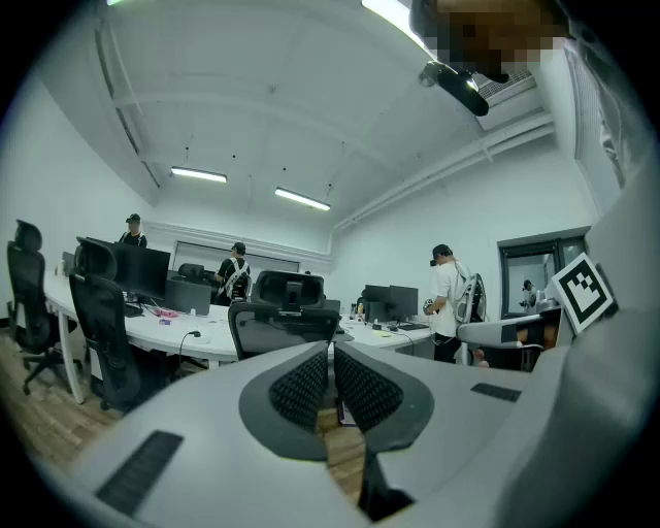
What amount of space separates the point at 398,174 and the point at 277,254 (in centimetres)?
336.4

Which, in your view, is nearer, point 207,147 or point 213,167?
point 207,147

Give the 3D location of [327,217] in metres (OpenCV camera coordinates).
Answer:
(-0.063, -1.481, 4.692)

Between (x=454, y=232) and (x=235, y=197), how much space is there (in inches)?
187.02

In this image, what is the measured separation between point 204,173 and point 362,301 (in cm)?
364.3

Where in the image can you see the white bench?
[169, 332]

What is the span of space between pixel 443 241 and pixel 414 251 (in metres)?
0.530

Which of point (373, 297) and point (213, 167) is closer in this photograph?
point (373, 297)

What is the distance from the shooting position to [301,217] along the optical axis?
436.9cm

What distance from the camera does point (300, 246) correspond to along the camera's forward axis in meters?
4.278

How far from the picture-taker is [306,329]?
68.6 centimetres

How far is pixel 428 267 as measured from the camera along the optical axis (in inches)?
85.30

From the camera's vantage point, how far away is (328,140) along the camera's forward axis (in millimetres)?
2235

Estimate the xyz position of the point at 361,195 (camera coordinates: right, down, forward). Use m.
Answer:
(0.777, -1.692, 3.562)

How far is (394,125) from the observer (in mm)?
1730

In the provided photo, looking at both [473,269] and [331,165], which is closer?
[473,269]

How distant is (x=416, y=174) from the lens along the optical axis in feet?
7.065

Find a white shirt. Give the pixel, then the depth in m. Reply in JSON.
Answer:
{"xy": [449, 294], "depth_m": 1.256}

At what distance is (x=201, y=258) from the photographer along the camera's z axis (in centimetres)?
329.1
